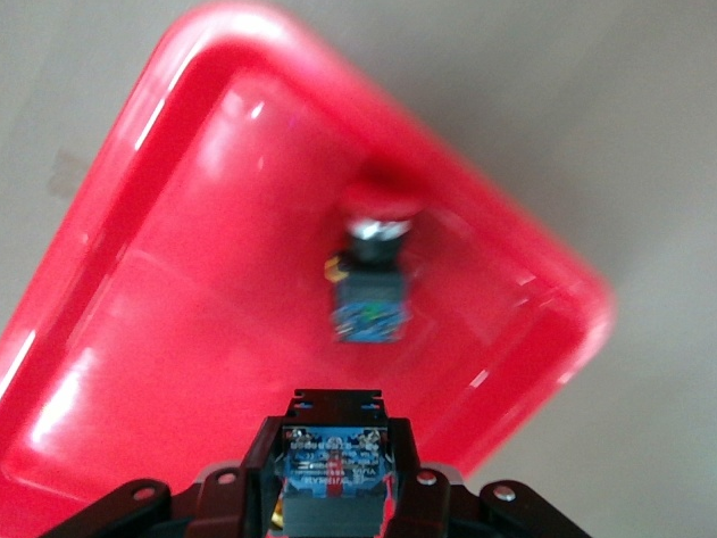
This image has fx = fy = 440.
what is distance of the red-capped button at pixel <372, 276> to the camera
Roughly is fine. 0.21 m
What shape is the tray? Rectangular with rounded corners
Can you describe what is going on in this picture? A black gripper at the bottom of the view has a part with a blue label between its jaws, above a shiny red tray on a pale grey surface. Inside the tray lies a red-capped push button with a dark body and a blue label at its end. The button in the tray looks a little blurry.
